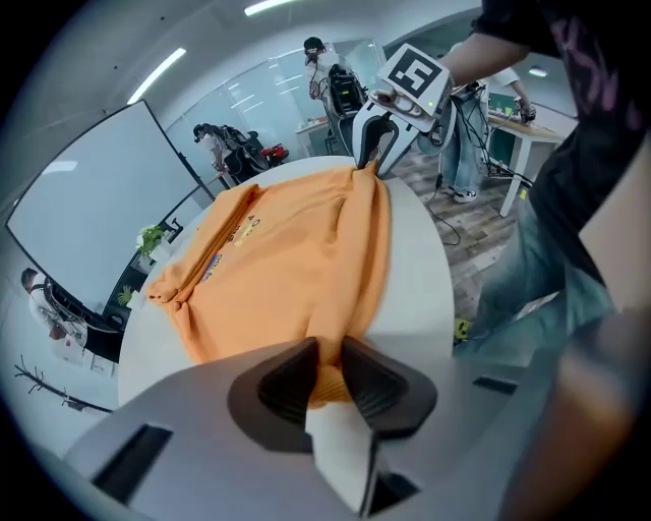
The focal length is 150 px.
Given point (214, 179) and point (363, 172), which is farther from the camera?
point (214, 179)

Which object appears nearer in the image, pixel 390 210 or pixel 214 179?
pixel 390 210

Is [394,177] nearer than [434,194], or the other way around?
[394,177]

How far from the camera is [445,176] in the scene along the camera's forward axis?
1044 mm

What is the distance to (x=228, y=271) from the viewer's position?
0.208 meters

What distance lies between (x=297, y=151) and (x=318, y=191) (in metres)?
3.678

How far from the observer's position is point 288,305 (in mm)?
146

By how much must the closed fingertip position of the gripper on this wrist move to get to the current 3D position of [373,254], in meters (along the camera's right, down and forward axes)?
(0.040, -0.061, 0.039)

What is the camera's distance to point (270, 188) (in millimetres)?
350

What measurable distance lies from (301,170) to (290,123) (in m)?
3.449

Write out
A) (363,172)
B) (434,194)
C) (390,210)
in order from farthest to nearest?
(434,194) → (363,172) → (390,210)

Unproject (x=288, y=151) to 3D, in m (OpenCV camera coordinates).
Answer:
(-0.780, -2.304, 2.729)

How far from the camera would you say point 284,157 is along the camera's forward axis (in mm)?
2657

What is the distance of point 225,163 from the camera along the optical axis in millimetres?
1931

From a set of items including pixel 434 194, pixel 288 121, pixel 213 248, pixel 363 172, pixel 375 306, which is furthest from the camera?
pixel 288 121

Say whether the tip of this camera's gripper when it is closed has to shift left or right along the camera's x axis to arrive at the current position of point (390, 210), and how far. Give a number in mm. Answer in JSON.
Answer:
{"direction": "right", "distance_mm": 74}

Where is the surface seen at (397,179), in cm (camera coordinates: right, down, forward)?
(11.8, -13.8, 22.5)

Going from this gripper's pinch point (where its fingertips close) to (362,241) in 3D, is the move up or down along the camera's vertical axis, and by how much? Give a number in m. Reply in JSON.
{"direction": "up", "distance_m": 0.074}

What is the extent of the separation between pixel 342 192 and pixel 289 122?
3.705 m

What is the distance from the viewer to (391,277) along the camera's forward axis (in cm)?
13.5

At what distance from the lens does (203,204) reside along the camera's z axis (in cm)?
335.0

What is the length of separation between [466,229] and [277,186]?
125.2 centimetres

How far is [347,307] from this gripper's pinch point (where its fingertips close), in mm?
21

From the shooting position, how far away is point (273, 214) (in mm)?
266

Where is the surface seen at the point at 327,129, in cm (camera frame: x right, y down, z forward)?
(2.0, -276.4, 261.6)

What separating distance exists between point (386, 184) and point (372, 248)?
137mm

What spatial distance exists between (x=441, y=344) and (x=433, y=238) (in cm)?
10.5
